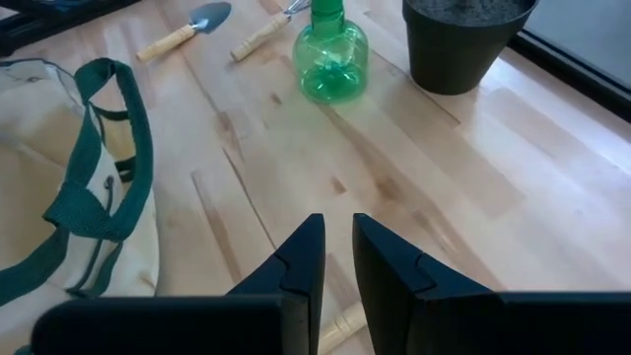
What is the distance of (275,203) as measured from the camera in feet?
1.036

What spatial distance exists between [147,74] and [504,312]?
0.509m

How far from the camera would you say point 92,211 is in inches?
6.54

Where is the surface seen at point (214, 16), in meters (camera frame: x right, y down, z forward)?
(-0.156, -0.248, 0.501)

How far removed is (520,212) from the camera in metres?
0.279

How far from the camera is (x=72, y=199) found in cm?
16.4

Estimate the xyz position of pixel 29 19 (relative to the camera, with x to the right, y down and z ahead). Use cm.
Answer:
(-47.8, -26.0, 53.4)

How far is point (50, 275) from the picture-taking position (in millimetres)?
168

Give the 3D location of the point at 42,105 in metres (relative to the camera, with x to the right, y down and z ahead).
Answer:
(-0.231, -0.059, 0.270)

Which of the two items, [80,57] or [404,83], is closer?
[404,83]

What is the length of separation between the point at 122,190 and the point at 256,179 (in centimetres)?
12.9

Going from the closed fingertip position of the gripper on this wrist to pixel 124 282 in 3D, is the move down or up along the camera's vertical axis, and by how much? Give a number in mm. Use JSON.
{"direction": "down", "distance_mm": 56}

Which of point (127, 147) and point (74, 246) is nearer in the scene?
point (74, 246)

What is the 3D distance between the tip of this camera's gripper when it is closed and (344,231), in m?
0.187

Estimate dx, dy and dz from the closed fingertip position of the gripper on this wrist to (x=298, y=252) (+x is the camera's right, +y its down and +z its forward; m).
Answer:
(-0.014, 0.000, -0.034)

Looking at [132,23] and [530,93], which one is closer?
[530,93]

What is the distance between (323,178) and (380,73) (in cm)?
16.2

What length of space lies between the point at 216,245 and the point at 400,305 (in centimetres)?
26.1

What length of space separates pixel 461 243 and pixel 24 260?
29.3 centimetres

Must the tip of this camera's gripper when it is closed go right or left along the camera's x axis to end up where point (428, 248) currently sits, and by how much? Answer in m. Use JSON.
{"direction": "right", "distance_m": 0.088}

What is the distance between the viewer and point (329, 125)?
35.9 cm

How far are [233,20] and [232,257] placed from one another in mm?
376

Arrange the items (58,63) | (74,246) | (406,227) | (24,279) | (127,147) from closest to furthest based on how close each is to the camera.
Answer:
(24,279)
(74,246)
(127,147)
(406,227)
(58,63)

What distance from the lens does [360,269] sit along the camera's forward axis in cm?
9.6

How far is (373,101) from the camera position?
1.214ft

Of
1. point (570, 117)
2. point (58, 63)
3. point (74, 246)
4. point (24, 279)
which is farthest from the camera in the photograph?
point (58, 63)

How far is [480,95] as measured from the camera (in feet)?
1.161
